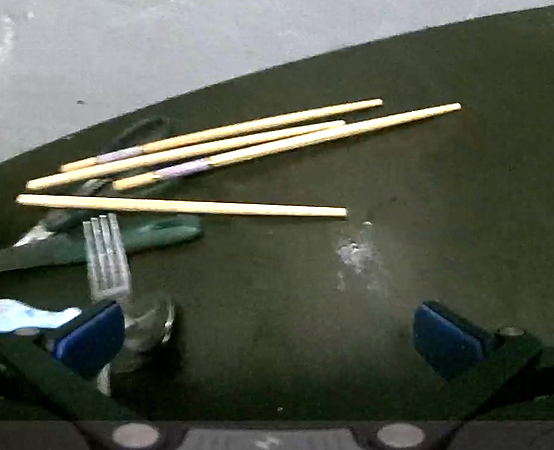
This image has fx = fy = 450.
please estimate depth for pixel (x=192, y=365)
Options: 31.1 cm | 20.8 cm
20.8 cm
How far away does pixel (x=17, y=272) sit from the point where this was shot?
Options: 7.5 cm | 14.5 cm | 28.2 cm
28.2 cm
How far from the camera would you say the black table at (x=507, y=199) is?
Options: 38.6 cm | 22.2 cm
22.2 cm
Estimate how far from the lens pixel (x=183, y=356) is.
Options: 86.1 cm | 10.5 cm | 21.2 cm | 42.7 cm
21.2 cm
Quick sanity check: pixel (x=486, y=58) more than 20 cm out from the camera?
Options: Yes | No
Yes
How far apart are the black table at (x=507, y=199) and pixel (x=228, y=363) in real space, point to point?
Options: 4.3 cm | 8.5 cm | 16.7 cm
16.7 cm
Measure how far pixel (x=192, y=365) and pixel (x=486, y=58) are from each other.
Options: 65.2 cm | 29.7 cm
29.7 cm
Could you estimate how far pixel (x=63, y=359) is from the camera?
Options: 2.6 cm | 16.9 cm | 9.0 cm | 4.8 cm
9.0 cm
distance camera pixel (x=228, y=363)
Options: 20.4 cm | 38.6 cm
20.4 cm
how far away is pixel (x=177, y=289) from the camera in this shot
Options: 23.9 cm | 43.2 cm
23.9 cm
